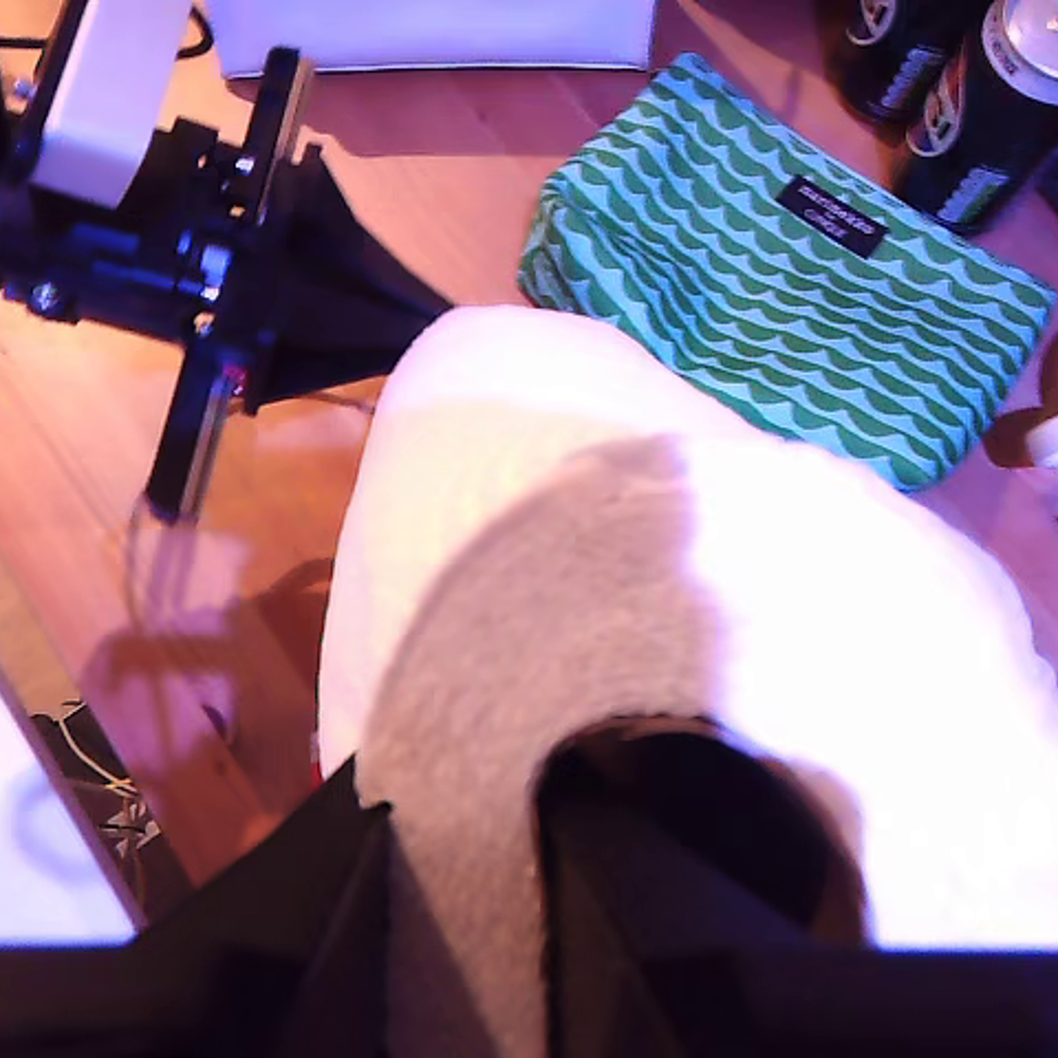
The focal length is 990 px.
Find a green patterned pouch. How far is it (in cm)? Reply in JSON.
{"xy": [847, 325], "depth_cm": 45.2}
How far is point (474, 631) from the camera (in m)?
0.092
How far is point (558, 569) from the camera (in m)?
0.093
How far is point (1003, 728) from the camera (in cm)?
8.8
